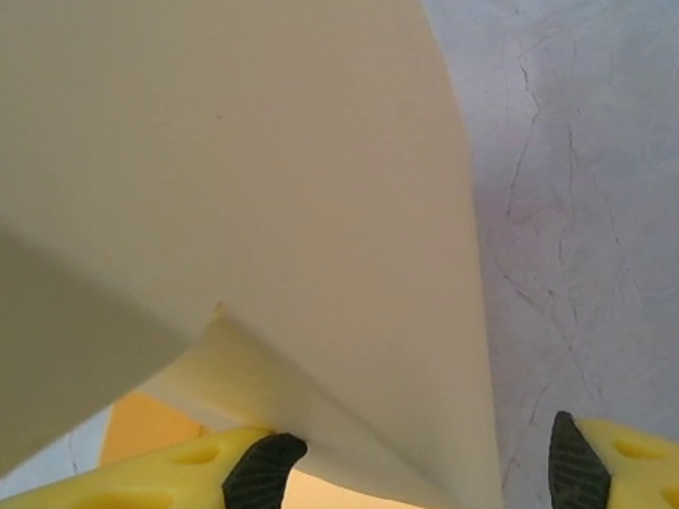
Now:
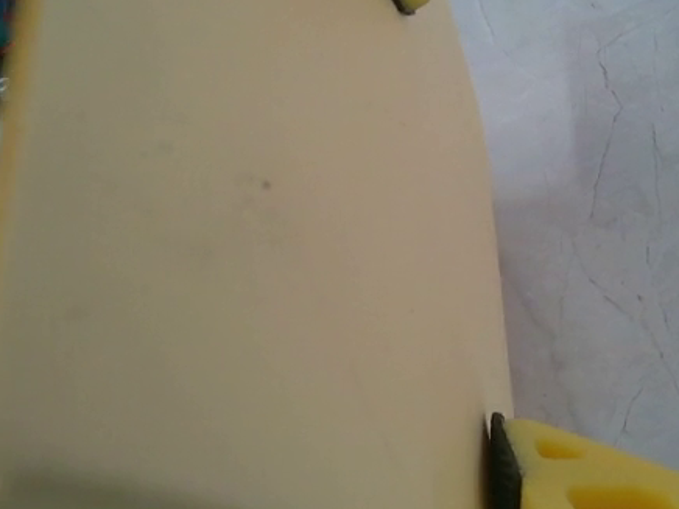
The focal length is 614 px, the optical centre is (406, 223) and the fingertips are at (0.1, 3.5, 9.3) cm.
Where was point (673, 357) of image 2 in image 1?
[581, 350]
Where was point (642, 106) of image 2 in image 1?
[560, 109]
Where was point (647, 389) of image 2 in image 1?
[555, 382]
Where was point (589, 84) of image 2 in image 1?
[510, 87]
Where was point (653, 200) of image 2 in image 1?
[567, 198]
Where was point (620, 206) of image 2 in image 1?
[536, 204]
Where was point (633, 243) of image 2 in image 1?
[546, 240]
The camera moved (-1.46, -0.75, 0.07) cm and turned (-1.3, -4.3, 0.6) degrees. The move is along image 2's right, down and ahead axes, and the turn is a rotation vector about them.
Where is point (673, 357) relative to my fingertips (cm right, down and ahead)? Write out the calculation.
In image 1: (581, 350)
Lens distortion: small
With the camera's turn undone = (581, 350) rotated by (1.3, 4.3, -0.6) degrees = (632, 336)
Disparity in x = 632 - 673 = -41 px
Pixels from centre = 632 - 406 = 226 px
Depth = (focal length × move right - pixels from centre × move ahead) / disparity = (614 × (-1.46) - 226 × 0.07) / (-41) = (-896.44 - 15.82) / (-41) = -912.26 / (-41) = 22.3 cm
Right of the camera = (x - centre x) × depth / focal length = (673 - 406) × 22.3 / 614 = 9.7 cm
Down from the camera = (y - centre y) × depth / focal length = (357 - 223) × 22.3 / 614 = 4.9 cm
From the fingertips = (right, down, depth) - fingertips = (9.7, 4.9, 22.3) - (0.1, 3.5, 9.3) = (9.6, 1.4, 13.0) cm
Between the fingers? no
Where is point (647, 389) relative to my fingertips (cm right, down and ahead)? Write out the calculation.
In image 1: (555, 382)
Lens distortion: small
With the camera's turn undone = (555, 382) rotated by (1.3, 4.3, -0.6) degrees = (605, 369)
Disparity in x = 605 - 647 = -42 px
Pixels from centre = 605 - 406 = 199 px
Depth = (focal length × move right - pixels from centre × move ahead) / disparity = (614 × (-1.46) - 199 × 0.07) / (-42) = (-896.44 - 13.93) / (-42) = -910.37 / (-42) = 21.7 cm
Right of the camera = (x - centre x) × depth / focal length = (647 - 406) × 21.7 / 614 = 8.5 cm
Down from the camera = (y - centre y) × depth / focal length = (389 - 223) × 21.7 / 614 = 5.9 cm
From the fingertips = (right, down, depth) - fingertips = (8.5, 5.9, 21.7) - (0.1, 3.5, 9.3) = (8.4, 2.4, 12.4) cm
Between the fingers? no
